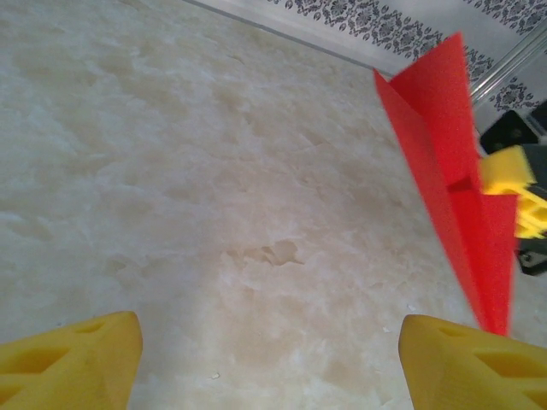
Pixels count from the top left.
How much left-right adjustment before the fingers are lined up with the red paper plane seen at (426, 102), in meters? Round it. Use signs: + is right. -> 0.10
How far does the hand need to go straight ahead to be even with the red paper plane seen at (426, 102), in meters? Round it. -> 0.15
